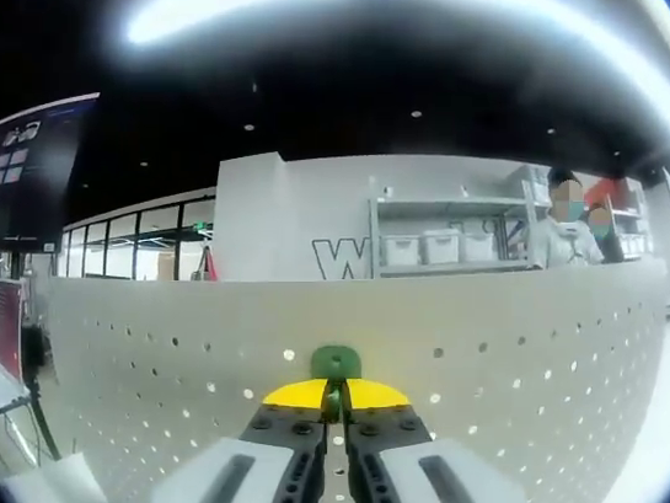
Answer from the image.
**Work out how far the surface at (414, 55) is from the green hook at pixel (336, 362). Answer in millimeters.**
2160 mm.

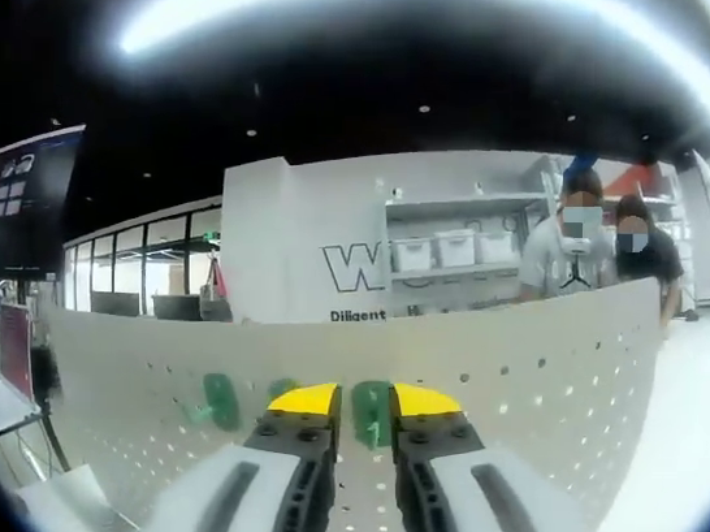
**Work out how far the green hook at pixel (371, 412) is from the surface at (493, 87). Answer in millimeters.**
2564 mm.

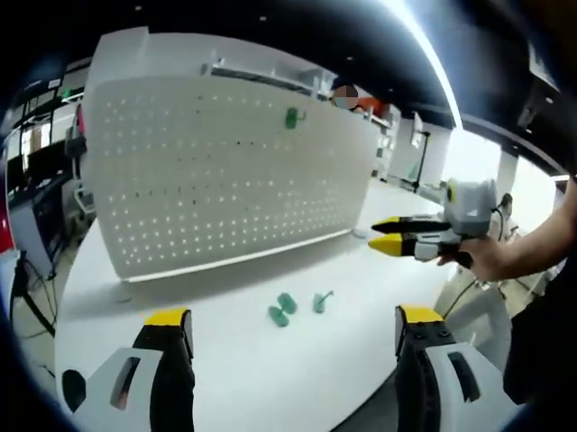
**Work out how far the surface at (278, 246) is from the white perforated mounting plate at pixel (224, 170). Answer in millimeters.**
235 mm.

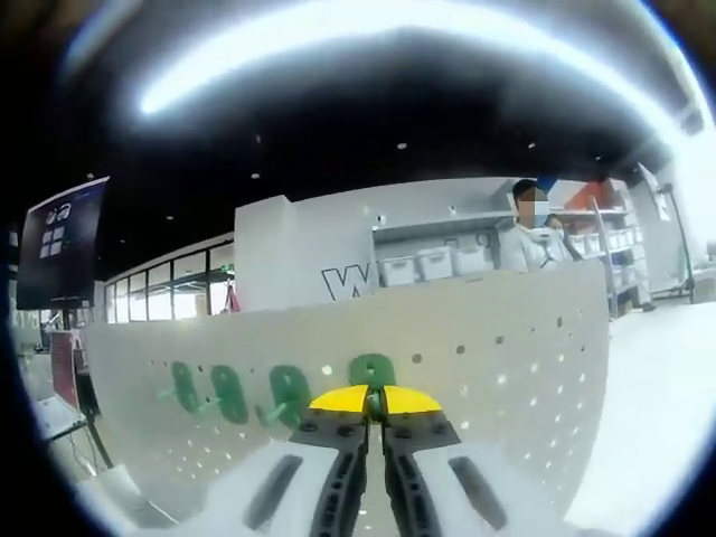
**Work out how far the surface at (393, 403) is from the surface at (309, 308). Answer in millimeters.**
75 mm.

